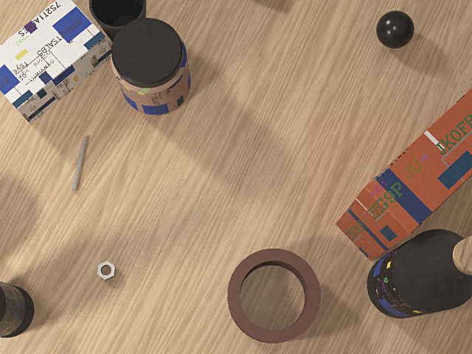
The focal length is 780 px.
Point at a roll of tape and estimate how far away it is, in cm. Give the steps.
Location: (290, 265)
Opposite edges: (273, 248), (273, 342)
Span in the image = 342 - 248 = 94 px
Physical span: about 10.2 cm
Depth = focal length * physical span / span in the image = 780 * 10.2 / 94 = 84.6 cm
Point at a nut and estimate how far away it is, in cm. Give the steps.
Location: (102, 266)
Opposite edges: (106, 261), (106, 279)
Span in the image = 279 - 261 = 18 px
Physical span: about 2.1 cm
Depth = focal length * physical span / span in the image = 780 * 2.1 / 18 = 91.0 cm
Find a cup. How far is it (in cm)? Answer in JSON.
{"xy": [116, 13], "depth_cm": 97.5}
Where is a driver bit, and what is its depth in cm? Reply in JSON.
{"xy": [79, 164], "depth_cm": 94.1}
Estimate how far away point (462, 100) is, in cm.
74.0
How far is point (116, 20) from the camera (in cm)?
98.4
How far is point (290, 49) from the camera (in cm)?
98.0
